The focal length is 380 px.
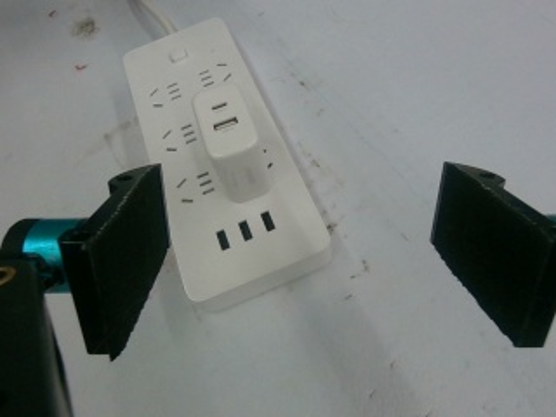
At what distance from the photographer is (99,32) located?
1.179ft

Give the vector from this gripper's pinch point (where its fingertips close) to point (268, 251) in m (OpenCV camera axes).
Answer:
(-0.012, 0.017, 0.097)

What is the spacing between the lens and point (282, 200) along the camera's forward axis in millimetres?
222

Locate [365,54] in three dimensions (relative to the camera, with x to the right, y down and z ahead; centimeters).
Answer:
(7.0, -12.3, 30.2)

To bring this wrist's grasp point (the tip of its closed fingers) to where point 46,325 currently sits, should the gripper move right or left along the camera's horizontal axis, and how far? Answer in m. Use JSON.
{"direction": "left", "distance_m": 0.043}

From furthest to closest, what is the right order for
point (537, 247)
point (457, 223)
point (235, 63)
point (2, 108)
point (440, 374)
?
1. point (2, 108)
2. point (235, 63)
3. point (440, 374)
4. point (457, 223)
5. point (537, 247)

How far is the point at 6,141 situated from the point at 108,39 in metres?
0.132

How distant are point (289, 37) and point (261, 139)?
0.130 meters

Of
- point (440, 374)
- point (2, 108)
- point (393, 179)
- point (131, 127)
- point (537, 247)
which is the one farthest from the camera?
point (2, 108)

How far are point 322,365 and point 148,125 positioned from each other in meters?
0.192

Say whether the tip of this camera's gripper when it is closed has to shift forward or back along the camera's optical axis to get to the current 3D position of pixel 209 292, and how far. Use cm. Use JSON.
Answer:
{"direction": "forward", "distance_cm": 9.2}

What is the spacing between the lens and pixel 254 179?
8.56 inches

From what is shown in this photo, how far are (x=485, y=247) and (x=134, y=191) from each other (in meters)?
0.087

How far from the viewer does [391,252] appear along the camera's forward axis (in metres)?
0.231

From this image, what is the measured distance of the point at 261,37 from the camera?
32.6 cm

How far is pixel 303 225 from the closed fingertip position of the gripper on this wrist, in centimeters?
10.2

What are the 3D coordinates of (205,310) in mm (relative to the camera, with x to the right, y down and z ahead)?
(-42, 59, 217)

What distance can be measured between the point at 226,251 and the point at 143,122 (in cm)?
11.9

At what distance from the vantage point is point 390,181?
0.251 m

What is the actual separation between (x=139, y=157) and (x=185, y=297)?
119 mm

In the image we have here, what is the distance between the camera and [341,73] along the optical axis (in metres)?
0.297

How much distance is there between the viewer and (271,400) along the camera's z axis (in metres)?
0.204

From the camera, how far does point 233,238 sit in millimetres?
216

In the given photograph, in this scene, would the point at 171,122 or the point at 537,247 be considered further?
the point at 171,122

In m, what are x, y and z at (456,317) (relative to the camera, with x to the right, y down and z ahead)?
(0.099, 0.060, 0.210)

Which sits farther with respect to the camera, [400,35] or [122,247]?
[400,35]

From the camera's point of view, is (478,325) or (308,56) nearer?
(478,325)
